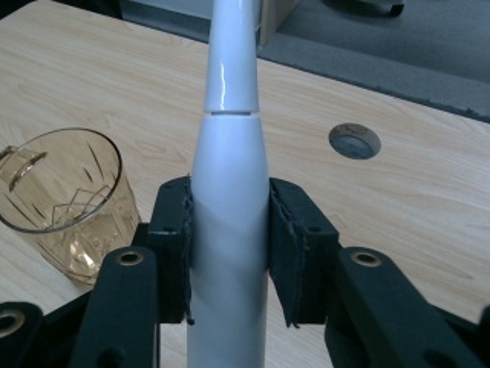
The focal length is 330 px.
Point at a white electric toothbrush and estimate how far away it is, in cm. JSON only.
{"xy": [228, 184], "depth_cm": 8.7}
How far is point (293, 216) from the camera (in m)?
0.080
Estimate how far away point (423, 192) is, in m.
0.293
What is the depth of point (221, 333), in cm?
9.3
